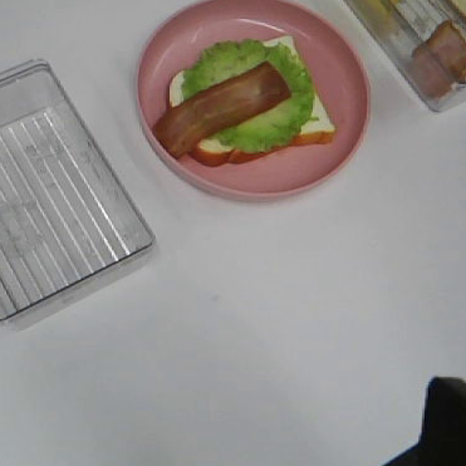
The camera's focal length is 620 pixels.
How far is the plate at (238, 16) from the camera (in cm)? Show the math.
Actual span ≈ 20.4 cm
Opposite edges: (137, 96), (368, 96)
Apparent span = 368 − 137 = 231 px
Distance = focal length × actual span / apparent span = 620 × 20.4 / 231 = 54.8 cm
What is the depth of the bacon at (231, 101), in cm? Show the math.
Actual span ≈ 12.1 cm
Opposite edges: (160, 140), (280, 75)
Apparent span = √((280 − 160)² + (140 − 75)²) = 136 px
Distance = focal length × actual span / apparent span = 620 × 12.1 / 136 = 55.2 cm
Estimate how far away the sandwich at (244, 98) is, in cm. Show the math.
Actual span ≈ 13.8 cm
Opposite edges: (159, 119), (312, 83)
Apparent span = √((312 − 159)² + (119 − 83)²) = 157 px
Distance = focal length × actual span / apparent span = 620 × 13.8 / 157 = 54.5 cm
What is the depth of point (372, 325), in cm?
50.5
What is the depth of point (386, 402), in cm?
48.3
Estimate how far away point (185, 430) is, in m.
0.464
